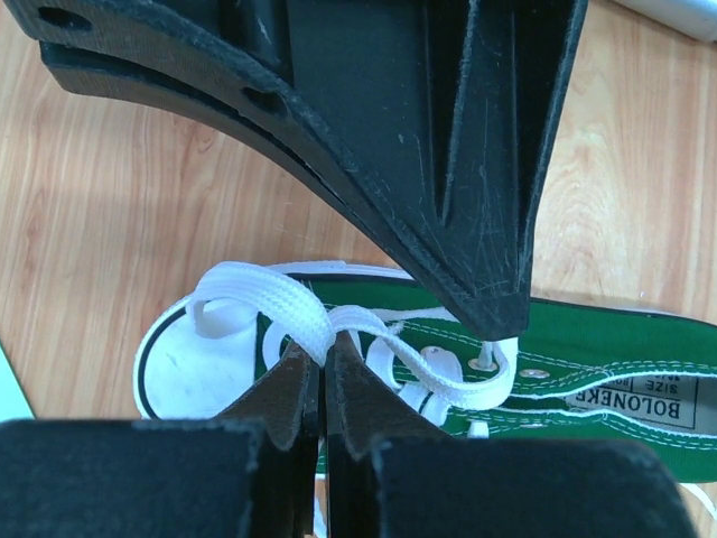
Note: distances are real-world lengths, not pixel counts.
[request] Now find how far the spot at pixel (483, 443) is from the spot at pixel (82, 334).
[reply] About 0.252 m.
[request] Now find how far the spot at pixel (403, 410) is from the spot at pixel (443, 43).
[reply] About 0.070 m.
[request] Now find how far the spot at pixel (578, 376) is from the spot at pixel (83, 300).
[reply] About 0.229 m.
